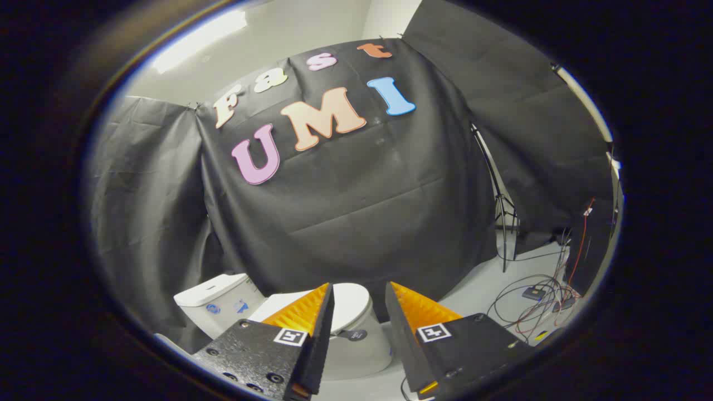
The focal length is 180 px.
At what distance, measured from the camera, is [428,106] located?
29.76 inches

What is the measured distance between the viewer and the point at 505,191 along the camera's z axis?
2.830ft

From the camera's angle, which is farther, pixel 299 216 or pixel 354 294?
pixel 299 216

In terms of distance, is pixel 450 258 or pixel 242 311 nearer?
pixel 242 311

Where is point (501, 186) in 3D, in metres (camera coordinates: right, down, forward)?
(0.882, -0.132, 0.874)

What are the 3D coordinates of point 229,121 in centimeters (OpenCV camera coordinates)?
(-85.2, -61.2, 78.6)

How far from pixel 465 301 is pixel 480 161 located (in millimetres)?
872

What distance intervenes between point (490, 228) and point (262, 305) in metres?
1.26

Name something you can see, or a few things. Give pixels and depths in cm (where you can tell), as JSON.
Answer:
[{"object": "tank", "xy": [214, 301]}, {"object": "closed toilet lid", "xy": [351, 303], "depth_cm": 43.0}]

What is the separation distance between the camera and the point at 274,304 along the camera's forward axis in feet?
1.65

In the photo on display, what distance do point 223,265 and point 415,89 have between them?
1.47 m

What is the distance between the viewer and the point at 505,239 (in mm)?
811

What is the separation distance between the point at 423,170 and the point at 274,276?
0.94 meters

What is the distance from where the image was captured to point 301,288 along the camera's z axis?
2.556ft

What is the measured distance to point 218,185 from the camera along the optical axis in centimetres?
77.4

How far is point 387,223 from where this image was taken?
768mm

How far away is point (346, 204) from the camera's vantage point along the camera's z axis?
2.540ft
